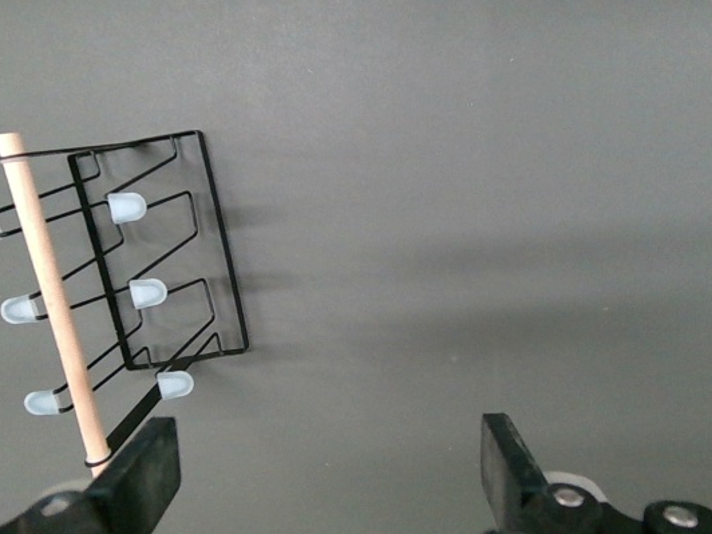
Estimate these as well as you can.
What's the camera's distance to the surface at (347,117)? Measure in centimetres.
47.4 centimetres

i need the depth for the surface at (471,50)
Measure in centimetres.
45.3 centimetres

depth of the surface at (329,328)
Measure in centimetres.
52.7 centimetres

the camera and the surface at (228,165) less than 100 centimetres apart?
yes

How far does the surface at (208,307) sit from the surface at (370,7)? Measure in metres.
0.325 metres

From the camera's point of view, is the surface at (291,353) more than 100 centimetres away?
no

